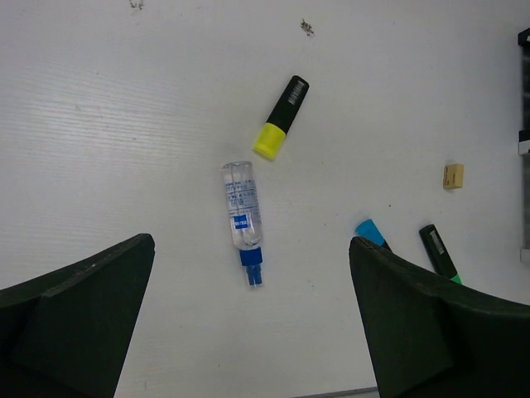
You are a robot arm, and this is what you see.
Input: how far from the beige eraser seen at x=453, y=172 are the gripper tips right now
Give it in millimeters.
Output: 398 millimeters
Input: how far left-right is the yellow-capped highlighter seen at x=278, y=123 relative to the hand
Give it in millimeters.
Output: 23 millimeters to the right
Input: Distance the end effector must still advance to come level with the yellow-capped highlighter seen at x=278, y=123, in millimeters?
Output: 215 millimeters
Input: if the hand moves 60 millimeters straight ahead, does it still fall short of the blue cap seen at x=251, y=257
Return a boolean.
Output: True
